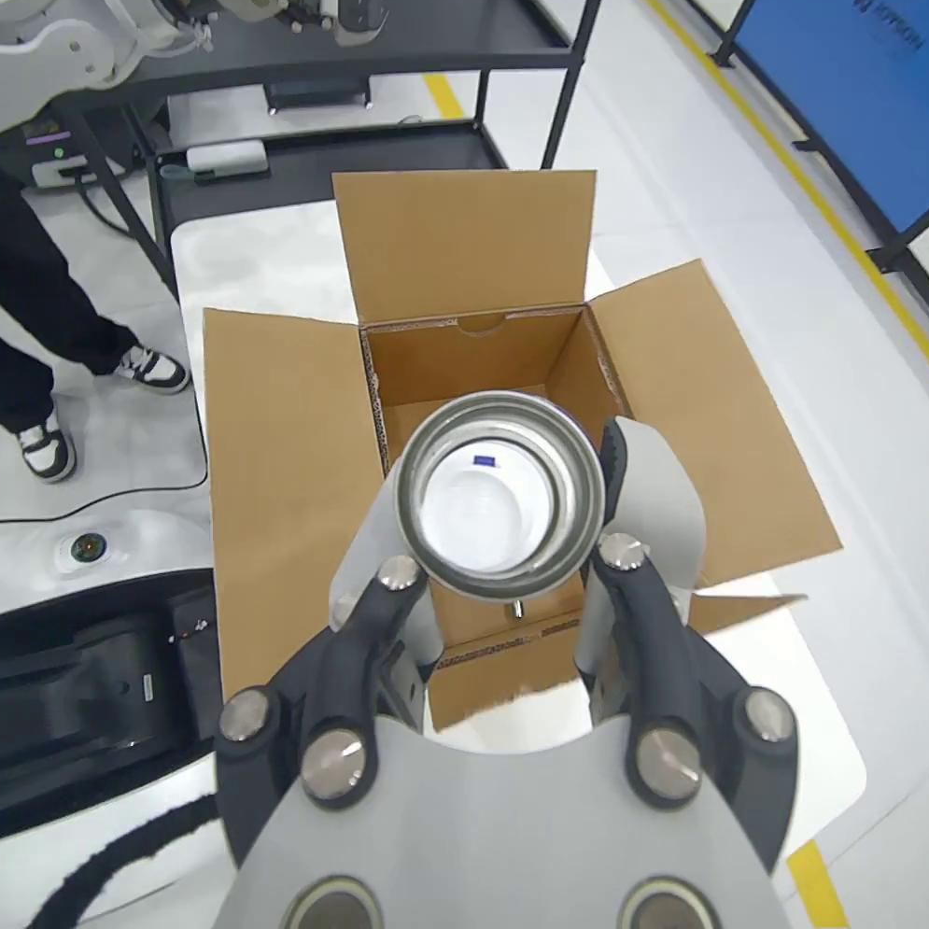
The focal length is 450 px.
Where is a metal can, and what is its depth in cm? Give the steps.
Pixel: (498, 478)
Opposite edges: (499, 390), (499, 601)
Apparent size = 601 - 390 = 211 px
Actual size ≈ 4.4 cm
Distance from the camera = focal length * actual size / apparent size = 450 * 4.4 / 211 = 9.4 cm
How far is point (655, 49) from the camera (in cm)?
231.4
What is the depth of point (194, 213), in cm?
86.4
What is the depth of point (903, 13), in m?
1.553
